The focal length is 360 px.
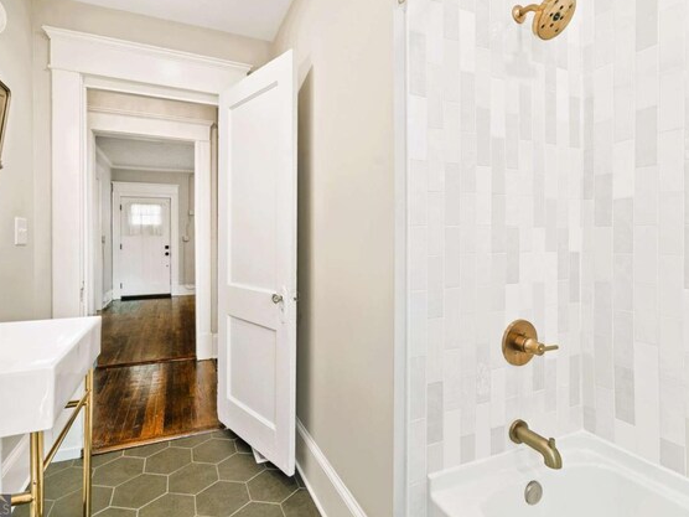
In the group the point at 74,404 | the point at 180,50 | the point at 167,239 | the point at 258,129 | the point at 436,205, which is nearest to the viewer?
the point at 436,205

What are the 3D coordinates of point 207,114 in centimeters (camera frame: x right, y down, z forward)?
(-126, -132, 327)

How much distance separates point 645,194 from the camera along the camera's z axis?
1.17 m

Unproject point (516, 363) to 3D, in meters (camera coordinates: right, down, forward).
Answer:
(0.57, 0.35, 1.24)

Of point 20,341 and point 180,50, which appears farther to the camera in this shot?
point 180,50

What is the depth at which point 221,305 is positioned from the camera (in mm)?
2226

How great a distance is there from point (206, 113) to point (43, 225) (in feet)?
5.81

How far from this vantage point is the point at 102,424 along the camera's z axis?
2209 millimetres

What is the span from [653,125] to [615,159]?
14cm

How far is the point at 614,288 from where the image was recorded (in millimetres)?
1270

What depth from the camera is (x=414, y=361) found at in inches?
42.5

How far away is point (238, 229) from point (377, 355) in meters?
1.22

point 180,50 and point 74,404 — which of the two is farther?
point 180,50

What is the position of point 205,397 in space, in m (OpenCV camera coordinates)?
(-1.05, 1.04, 2.67)

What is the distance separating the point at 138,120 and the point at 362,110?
2552mm

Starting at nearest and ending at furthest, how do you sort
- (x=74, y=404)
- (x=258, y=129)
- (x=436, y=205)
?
(x=436, y=205), (x=74, y=404), (x=258, y=129)

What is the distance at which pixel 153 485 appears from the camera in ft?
5.61

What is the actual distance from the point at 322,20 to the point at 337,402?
1697mm

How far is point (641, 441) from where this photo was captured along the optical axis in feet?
3.91

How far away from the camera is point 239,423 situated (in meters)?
2.06

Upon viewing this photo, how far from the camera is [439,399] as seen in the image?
1.12 m

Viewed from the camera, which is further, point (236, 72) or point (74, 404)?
point (236, 72)

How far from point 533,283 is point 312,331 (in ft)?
3.27
